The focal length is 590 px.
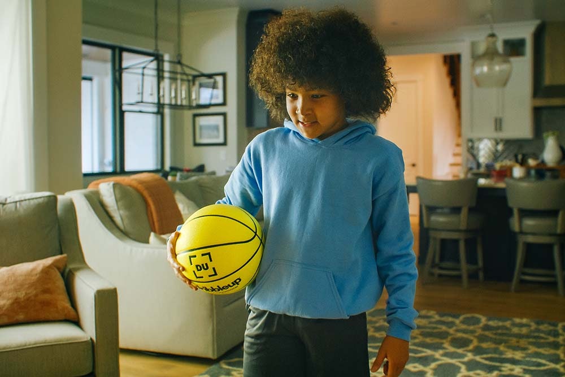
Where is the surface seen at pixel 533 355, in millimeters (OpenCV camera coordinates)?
(1371, 913, 3225)

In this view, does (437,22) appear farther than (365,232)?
Yes

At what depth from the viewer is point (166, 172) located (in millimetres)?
6352

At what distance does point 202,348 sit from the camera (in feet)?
9.93

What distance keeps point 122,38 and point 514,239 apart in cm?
434

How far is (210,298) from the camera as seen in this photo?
9.82 ft

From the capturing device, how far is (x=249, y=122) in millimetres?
6926

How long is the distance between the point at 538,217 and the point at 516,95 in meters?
3.58

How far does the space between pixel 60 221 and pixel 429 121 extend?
26.4 feet

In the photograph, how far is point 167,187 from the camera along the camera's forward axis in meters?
3.95

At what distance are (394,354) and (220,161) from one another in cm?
587

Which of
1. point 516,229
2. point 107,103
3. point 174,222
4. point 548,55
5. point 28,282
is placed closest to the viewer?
point 28,282

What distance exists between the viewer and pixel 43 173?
3.79 m

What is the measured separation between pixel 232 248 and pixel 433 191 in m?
3.94

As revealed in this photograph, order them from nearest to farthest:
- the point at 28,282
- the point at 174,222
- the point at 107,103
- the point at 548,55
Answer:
the point at 28,282 → the point at 174,222 → the point at 107,103 → the point at 548,55

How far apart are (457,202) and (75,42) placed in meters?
3.15

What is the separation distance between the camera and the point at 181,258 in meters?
1.26

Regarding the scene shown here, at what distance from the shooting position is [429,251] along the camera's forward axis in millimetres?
5098

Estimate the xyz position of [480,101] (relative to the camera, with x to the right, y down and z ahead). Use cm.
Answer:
(268, -118, 800)

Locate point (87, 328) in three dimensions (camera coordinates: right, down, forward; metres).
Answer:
(-0.76, 0.55, 2.31)

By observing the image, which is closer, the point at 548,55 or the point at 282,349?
the point at 282,349

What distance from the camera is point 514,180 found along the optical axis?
185 inches

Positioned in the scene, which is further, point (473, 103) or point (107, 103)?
point (473, 103)
